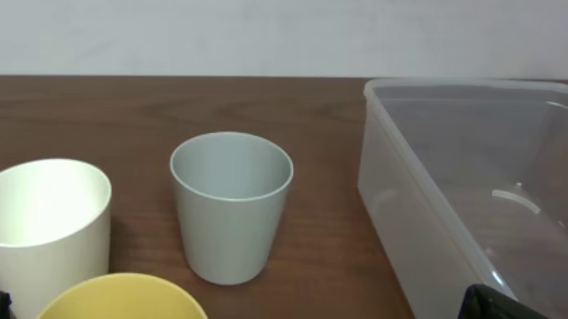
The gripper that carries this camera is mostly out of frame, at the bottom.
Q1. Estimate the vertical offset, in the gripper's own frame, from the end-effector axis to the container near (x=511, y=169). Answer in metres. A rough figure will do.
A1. In the tool frame, the vertical correction needed to align with the container near (x=511, y=169) is 0.13 metres down.

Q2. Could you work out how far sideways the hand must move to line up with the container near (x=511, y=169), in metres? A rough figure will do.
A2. With respect to the gripper tips, the lateral displacement of the container near (x=511, y=169) is 0.26 metres to the right.

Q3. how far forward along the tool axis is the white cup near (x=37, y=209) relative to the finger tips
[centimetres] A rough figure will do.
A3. The white cup near (x=37, y=209) lies ahead of the gripper tips, along the gripper axis, by 17 centimetres.

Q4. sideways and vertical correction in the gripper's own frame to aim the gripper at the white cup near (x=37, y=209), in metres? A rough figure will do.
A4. To line the gripper up with the white cup near (x=37, y=209) in its own frame, it should move 0.12 metres to the left and 0.09 metres down.

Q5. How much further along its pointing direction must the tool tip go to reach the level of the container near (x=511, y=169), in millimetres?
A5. Along the tool axis, the container near (x=511, y=169) sits beyond the tool tip by 293 millimetres.

